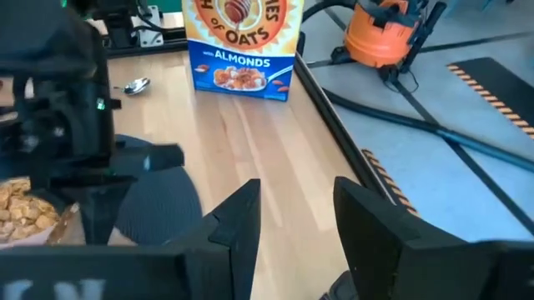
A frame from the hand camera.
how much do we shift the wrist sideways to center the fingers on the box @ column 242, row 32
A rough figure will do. left 0.05 m
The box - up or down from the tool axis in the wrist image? up
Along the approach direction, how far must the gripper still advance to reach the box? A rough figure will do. 0.38 m
